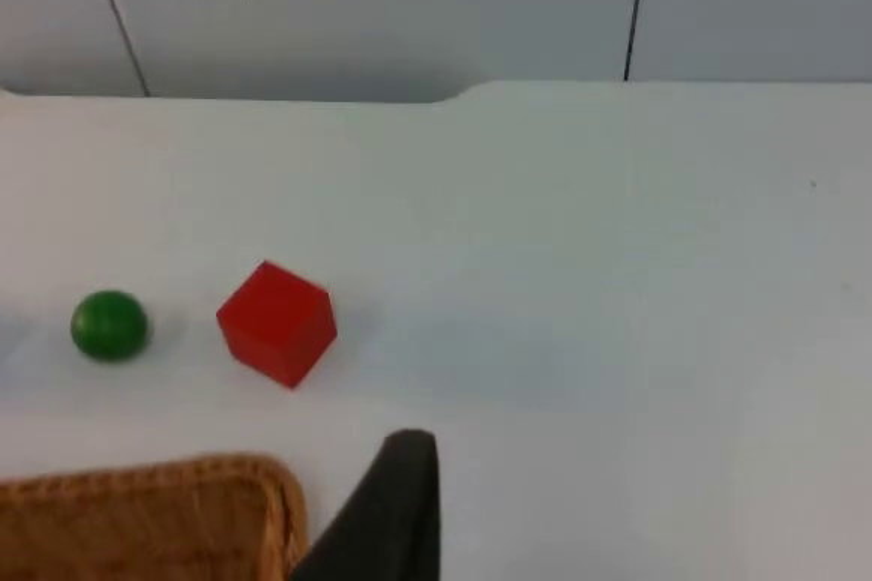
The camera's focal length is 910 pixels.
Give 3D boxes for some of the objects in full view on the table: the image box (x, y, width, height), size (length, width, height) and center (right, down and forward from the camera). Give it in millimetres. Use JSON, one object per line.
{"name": "red cube", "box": [216, 261, 120, 128], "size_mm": [53, 51, 47], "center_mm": [-94, 25, 561]}
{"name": "green ball", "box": [71, 290, 78, 72], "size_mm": [39, 33, 39], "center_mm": [-194, 27, 572]}

